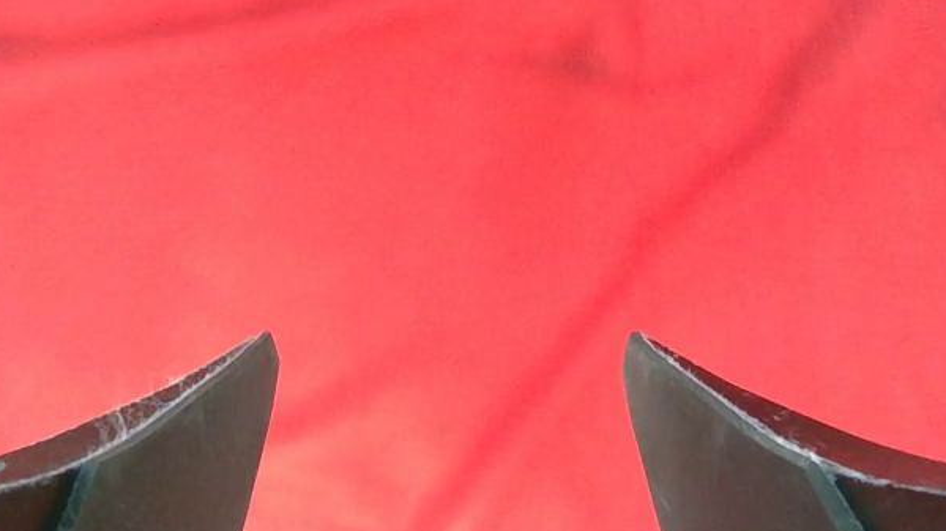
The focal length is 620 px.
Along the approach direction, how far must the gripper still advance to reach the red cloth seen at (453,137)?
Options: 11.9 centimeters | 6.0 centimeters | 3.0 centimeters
11.9 centimeters
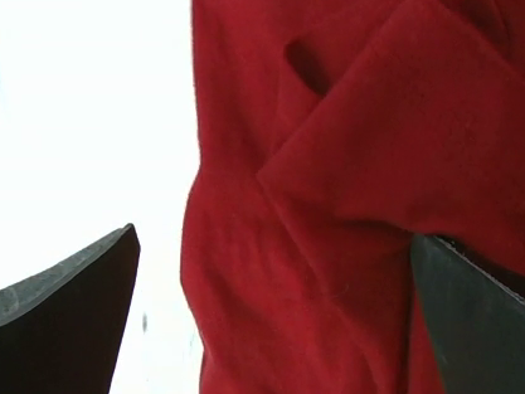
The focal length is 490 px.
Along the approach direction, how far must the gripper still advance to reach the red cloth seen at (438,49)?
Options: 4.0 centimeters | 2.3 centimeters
2.3 centimeters
